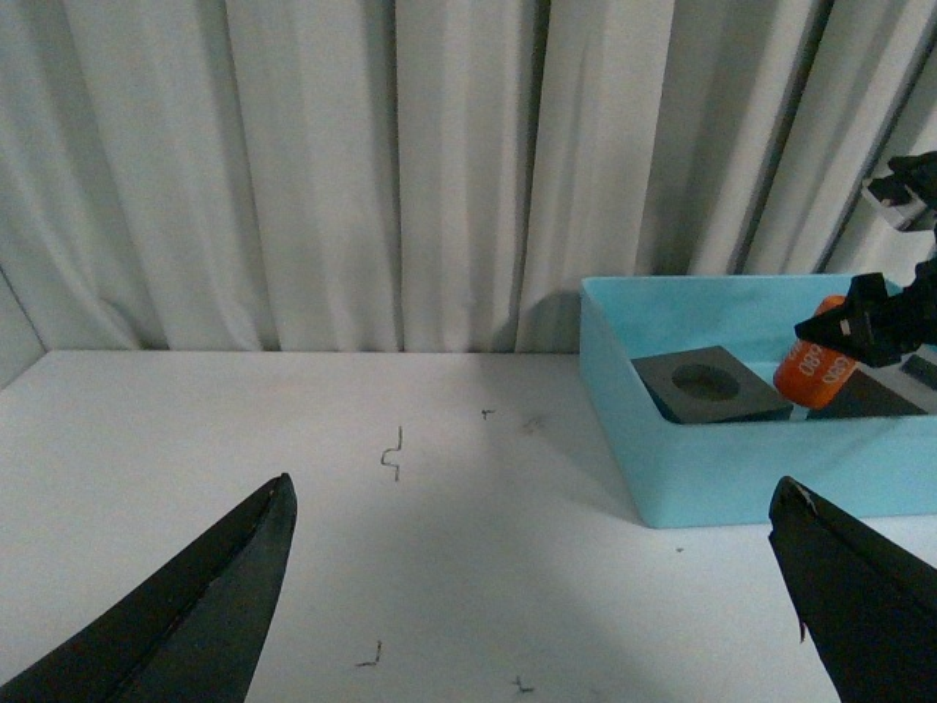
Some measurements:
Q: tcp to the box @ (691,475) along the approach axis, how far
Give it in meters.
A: 0.230 meters
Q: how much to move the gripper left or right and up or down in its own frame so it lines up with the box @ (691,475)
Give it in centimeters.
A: right by 14.5 centimeters, down by 20.0 centimeters
